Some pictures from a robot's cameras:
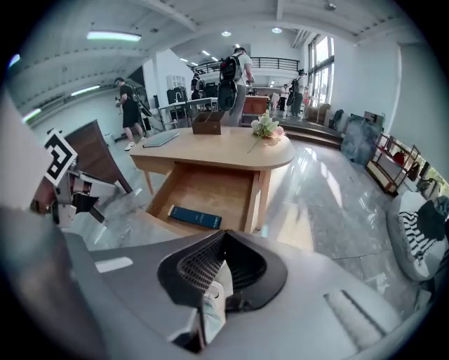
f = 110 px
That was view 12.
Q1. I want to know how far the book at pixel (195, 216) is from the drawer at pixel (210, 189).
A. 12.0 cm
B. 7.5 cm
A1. A

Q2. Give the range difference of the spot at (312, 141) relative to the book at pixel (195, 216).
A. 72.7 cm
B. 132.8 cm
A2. B

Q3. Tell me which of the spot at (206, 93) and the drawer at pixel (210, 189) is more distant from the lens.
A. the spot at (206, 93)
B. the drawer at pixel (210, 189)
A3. A

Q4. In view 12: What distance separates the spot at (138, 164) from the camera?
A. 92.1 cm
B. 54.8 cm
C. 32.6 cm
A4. B

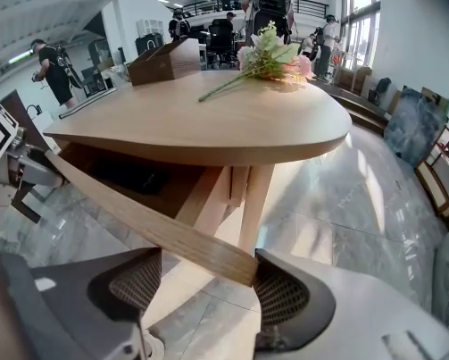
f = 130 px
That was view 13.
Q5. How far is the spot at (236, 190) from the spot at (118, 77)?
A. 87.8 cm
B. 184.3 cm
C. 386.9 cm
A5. C

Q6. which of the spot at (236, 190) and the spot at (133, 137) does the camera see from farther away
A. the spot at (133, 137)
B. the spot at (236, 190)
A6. B

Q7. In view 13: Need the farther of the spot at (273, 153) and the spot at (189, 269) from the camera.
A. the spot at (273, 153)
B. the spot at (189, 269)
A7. B

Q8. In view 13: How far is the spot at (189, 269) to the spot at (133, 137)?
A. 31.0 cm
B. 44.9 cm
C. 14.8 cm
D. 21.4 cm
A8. B

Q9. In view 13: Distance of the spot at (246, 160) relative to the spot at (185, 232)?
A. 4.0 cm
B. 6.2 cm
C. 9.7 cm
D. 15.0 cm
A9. B

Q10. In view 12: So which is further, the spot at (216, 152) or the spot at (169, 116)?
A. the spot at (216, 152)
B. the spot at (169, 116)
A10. B

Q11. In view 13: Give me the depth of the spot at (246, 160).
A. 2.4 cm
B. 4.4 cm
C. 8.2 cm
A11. C

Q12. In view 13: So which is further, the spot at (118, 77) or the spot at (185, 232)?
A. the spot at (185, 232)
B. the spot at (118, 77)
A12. B

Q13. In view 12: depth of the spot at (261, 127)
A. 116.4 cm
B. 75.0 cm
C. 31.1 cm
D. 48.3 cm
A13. D

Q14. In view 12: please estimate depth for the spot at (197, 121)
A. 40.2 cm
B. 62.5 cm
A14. B

